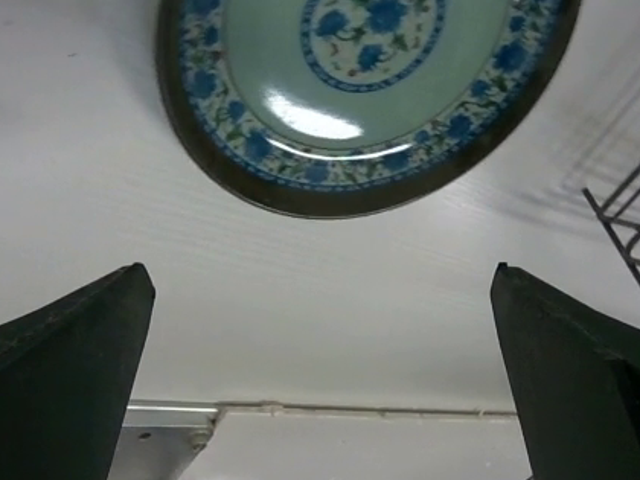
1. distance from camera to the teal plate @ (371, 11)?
19.9cm.
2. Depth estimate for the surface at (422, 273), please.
32.2cm.
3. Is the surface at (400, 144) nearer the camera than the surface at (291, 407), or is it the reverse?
The surface at (400, 144).
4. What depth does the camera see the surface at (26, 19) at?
17.1cm.
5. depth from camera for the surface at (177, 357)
30.3cm.
